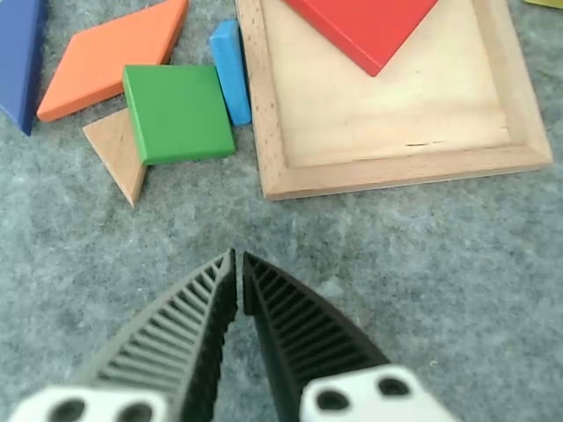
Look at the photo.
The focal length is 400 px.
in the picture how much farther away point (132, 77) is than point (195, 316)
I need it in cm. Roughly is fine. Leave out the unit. 5
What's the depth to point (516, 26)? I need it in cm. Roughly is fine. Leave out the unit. 18
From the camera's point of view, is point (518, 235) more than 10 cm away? Yes
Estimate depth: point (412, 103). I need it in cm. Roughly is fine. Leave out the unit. 17
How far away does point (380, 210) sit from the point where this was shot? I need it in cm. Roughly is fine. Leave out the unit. 16
